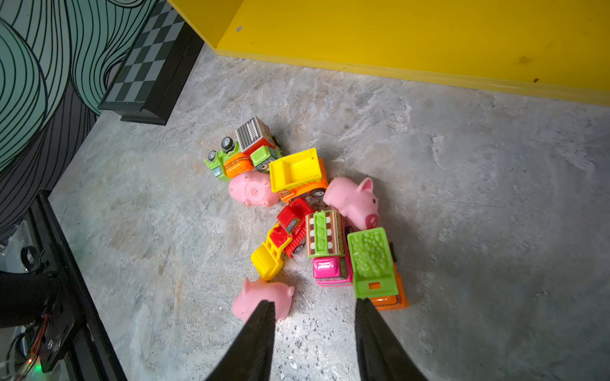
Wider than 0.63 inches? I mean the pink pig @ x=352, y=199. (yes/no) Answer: Yes.
